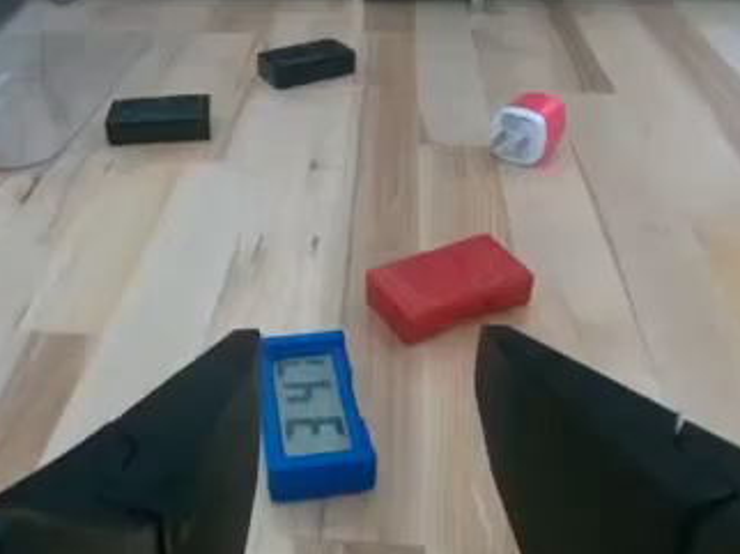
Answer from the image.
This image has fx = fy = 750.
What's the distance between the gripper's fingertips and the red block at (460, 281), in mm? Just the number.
204
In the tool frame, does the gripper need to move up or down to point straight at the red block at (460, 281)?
down
